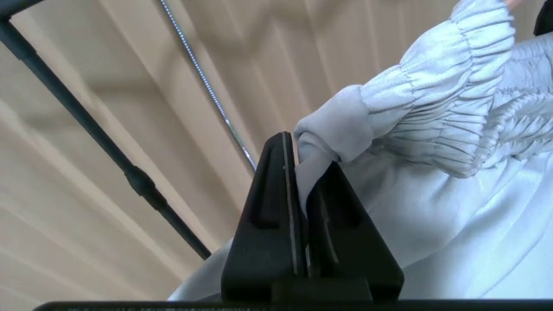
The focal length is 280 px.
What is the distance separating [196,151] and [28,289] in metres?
0.801

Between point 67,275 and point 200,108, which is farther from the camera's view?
point 67,275

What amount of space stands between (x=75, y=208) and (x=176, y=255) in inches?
13.12

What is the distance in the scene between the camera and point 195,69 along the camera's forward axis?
1.922ft

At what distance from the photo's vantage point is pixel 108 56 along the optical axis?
1.811 feet

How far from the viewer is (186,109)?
24.88 inches

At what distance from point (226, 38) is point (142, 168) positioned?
37.4cm

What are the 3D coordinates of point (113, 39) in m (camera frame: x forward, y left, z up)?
(0.530, 0.306, 0.221)

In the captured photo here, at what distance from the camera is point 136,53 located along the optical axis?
0.548m

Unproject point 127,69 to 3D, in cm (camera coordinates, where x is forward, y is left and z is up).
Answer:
(56.9, 29.9, 17.5)

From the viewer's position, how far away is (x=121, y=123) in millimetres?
628

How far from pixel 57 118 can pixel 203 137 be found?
303 mm

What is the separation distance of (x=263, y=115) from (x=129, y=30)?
0.325 meters

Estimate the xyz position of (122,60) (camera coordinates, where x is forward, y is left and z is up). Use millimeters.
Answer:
(557, 304, 189)

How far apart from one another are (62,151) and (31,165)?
92 mm

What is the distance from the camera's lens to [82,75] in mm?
556

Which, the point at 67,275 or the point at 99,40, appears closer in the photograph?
the point at 99,40

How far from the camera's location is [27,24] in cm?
49.1

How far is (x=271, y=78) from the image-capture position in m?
0.636

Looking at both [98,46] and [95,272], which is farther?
[95,272]

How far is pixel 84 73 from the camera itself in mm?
556
